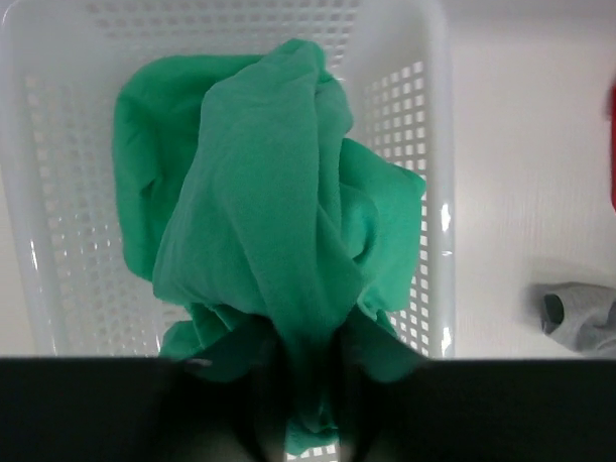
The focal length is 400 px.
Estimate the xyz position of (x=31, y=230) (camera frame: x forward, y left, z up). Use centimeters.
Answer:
(23.5, 16.4, 0.0)

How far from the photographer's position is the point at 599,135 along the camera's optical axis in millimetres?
371

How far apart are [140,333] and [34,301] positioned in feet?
0.352

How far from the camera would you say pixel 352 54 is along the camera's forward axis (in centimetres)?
29.8

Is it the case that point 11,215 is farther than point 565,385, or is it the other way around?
point 11,215

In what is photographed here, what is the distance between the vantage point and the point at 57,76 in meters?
0.246

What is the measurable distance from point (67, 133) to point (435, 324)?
0.276 meters

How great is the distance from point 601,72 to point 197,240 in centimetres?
41.7

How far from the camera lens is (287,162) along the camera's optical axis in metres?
0.117

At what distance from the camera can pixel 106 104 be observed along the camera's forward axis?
0.296 meters

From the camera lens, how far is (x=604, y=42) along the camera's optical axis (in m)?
0.360

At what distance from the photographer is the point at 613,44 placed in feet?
1.184

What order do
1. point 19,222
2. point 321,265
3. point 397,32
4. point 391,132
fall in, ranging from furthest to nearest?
point 391,132 → point 397,32 → point 19,222 → point 321,265

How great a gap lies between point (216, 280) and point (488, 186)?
0.319 metres

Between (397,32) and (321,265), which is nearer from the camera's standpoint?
(321,265)

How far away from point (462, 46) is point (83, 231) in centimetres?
34.2

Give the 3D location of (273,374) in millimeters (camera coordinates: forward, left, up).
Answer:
(69, 6, -25)

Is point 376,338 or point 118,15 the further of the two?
point 118,15

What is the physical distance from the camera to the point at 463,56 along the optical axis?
0.348m

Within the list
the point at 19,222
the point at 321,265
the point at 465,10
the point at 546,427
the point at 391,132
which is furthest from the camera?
the point at 465,10

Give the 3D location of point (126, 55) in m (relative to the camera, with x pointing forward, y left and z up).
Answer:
(0.279, 0.126, 0.122)

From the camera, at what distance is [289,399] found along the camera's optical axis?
102 millimetres

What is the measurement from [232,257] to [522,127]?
345 millimetres
